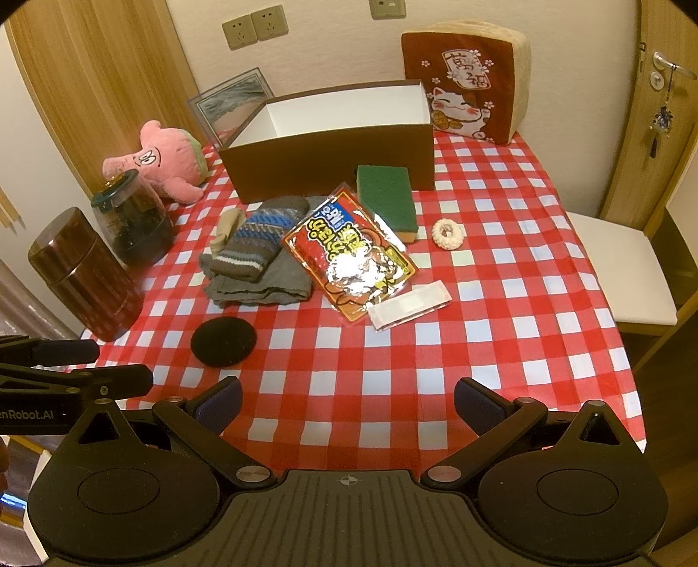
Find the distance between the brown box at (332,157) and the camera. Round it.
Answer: 0.46m.
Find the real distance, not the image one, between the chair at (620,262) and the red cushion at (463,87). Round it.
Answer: 0.67m.
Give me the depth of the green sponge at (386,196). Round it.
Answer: 0.41m.
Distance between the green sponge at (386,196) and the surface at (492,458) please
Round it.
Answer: 0.38m.
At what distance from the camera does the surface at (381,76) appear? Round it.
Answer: 0.70m.
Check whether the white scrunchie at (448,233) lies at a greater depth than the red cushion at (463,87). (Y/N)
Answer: N.
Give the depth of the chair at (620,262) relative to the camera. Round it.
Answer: 0.70m.
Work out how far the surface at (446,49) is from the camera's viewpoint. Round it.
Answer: 0.45m.
